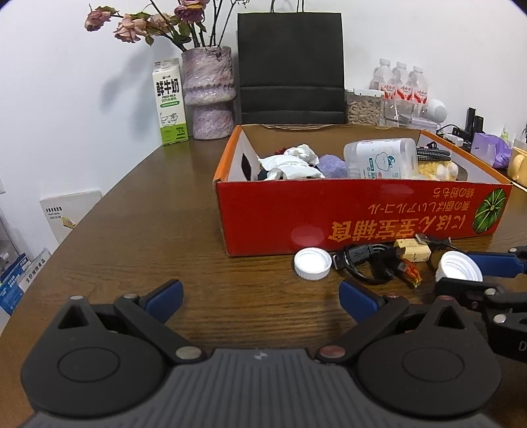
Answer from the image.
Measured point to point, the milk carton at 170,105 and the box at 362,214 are 576 millimeters apart.
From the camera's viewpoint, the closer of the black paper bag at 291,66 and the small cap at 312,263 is the small cap.
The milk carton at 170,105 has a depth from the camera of 564 millimeters.
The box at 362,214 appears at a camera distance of 188 millimeters.
